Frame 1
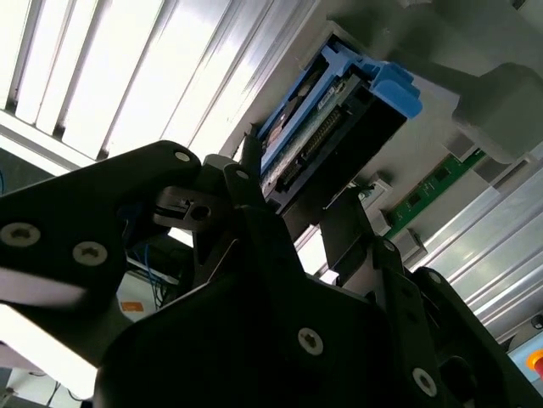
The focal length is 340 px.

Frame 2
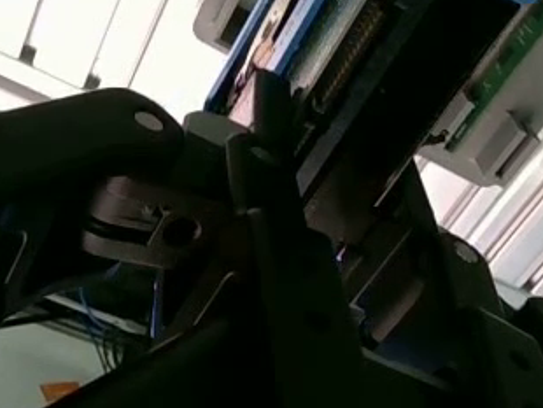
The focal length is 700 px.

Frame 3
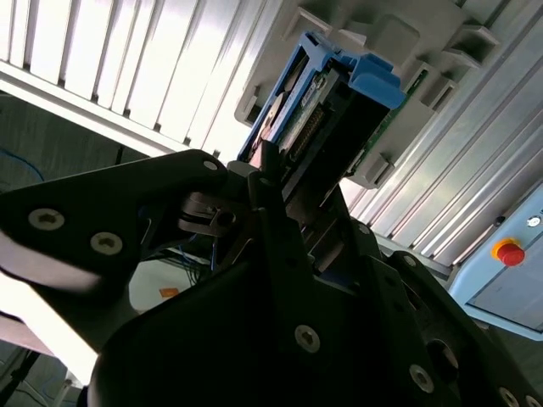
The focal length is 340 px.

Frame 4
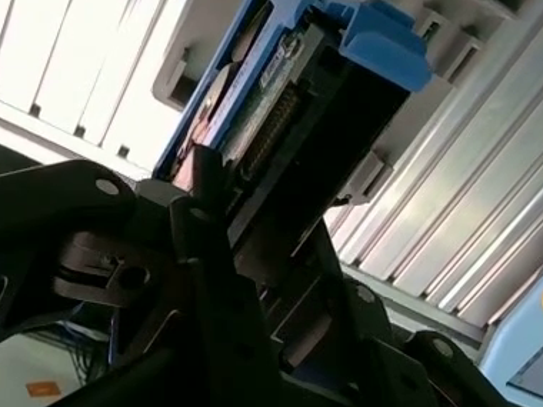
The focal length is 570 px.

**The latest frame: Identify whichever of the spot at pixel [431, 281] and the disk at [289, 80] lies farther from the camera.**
spot at pixel [431, 281]

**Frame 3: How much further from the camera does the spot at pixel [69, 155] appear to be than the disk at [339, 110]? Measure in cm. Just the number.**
122.1

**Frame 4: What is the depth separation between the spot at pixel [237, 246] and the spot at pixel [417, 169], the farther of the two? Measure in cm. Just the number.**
37.2

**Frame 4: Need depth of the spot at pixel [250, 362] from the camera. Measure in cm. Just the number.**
8.1

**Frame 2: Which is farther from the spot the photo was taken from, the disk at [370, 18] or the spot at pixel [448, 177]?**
spot at pixel [448, 177]

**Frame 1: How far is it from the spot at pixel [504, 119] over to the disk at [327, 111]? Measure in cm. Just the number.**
6.5

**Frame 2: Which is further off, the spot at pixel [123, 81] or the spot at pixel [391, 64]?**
spot at pixel [123, 81]

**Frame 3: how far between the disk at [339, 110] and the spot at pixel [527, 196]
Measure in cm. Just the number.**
42.5

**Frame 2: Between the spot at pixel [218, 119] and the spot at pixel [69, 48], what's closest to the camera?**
spot at pixel [218, 119]

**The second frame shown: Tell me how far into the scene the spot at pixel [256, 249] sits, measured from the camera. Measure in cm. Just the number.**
9.1

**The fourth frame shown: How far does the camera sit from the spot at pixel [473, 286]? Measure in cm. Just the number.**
56.0

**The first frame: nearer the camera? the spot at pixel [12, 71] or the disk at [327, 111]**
disk at [327, 111]

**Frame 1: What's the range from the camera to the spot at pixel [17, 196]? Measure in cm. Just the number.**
6.9

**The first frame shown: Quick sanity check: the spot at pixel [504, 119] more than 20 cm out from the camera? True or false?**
False

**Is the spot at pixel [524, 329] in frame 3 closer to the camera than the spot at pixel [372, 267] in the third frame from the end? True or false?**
False

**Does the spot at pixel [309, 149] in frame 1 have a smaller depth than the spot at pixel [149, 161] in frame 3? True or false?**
False

